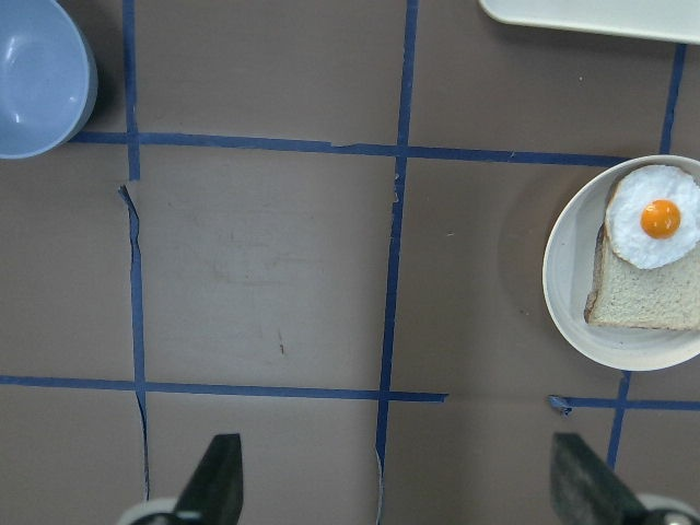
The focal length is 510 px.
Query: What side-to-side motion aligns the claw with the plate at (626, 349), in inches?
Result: 10 in right, approximately.
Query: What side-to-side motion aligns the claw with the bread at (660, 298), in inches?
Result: 11 in right, approximately.
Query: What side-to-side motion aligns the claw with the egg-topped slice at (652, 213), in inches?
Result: 10 in right, approximately.
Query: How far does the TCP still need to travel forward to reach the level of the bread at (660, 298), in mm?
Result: 312 mm from the fingertips.
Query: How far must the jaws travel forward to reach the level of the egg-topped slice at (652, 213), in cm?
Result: About 29 cm, forward only.
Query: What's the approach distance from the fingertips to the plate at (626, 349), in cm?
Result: 33 cm from the fingertips.
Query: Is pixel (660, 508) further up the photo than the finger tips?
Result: No.
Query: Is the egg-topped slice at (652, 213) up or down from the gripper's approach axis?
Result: It's up in the gripper's frame.
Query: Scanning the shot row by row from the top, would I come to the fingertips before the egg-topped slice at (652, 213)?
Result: No.
